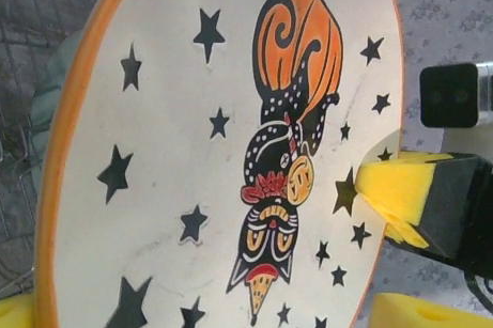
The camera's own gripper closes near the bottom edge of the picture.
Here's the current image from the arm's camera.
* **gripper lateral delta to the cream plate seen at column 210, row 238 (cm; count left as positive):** 0.1
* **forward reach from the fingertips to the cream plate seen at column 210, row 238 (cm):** 4.4
